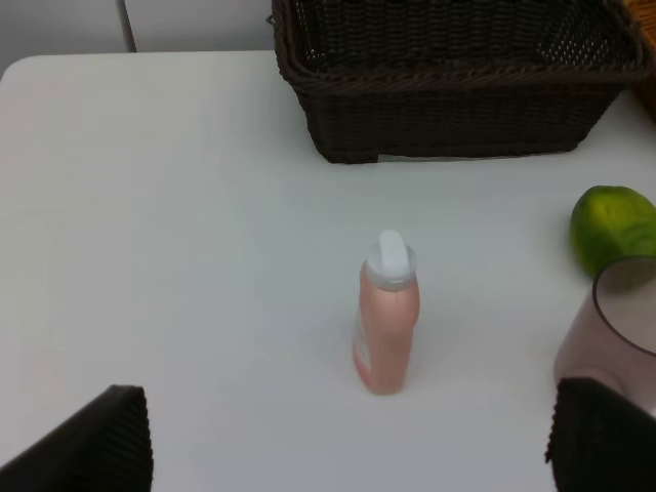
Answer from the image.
sensor-to-mauve cup near (609, 345) distance:
0.33m
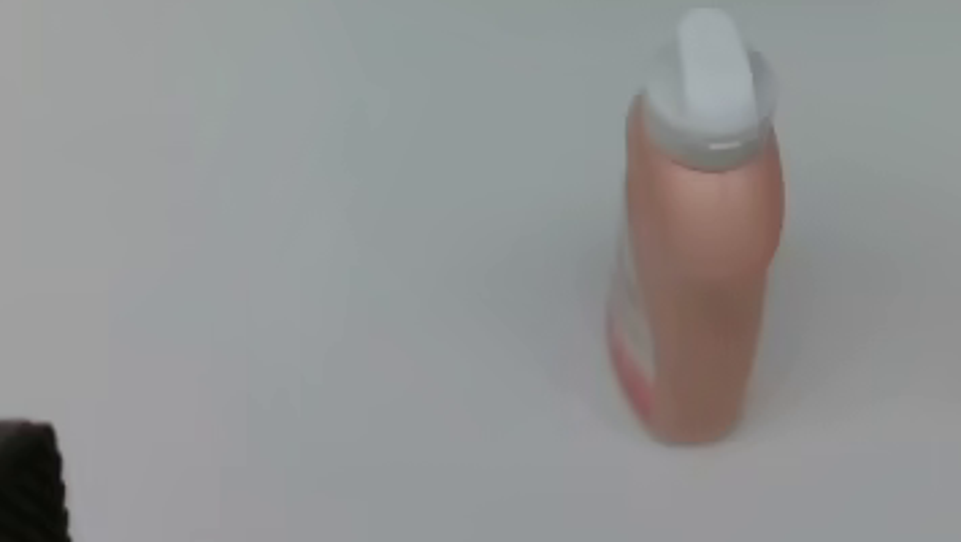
sensor-to-pink bottle near (699, 239) distance:
0.34m
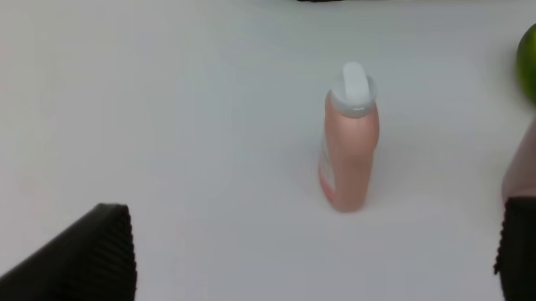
sensor-to-pink bottle near (350, 137) distance:
0.34m
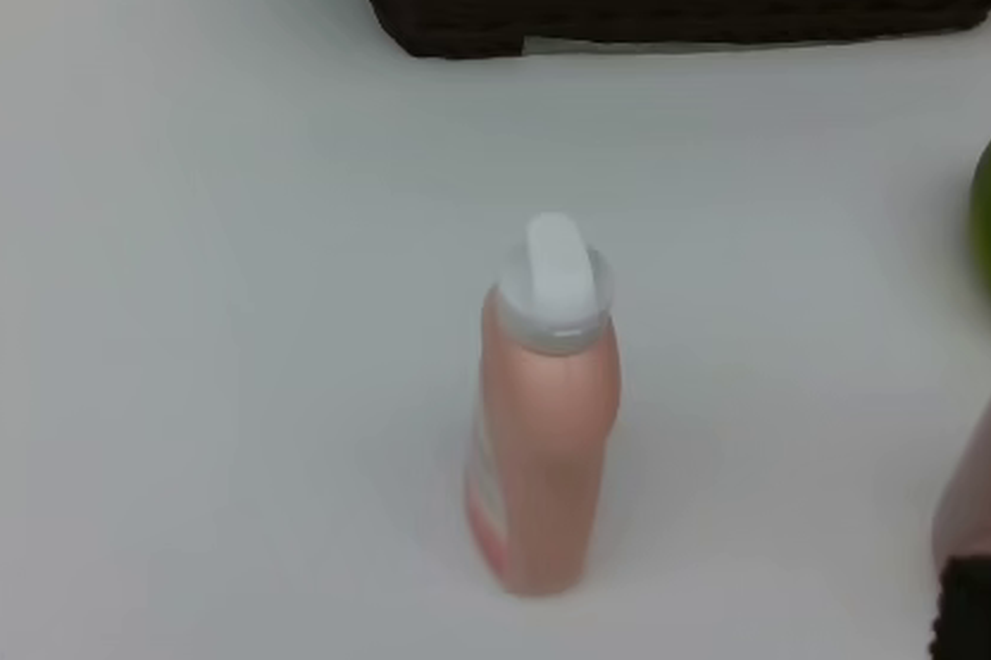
sensor-to-bottle near (546, 406) distance:
0.34m
